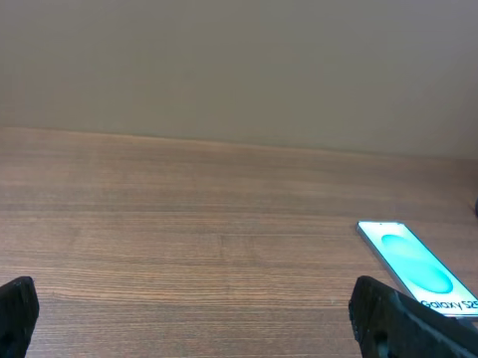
> Side of the phone with respect to the end effector: left or right? Reply in plain English.
Right!
> How far ahead of the fingertips, along the approach axis, is the phone? Reply in plain English.
Around 8 in forward.
